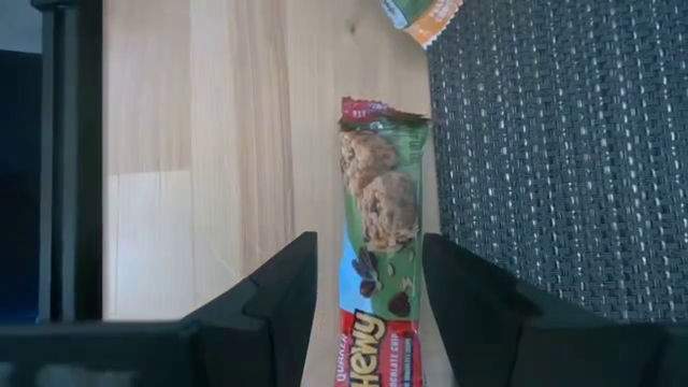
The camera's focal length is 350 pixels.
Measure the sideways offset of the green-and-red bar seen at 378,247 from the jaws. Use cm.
Right: 0.1 centimeters.
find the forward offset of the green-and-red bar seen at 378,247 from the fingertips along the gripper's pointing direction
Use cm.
0.9 centimeters.
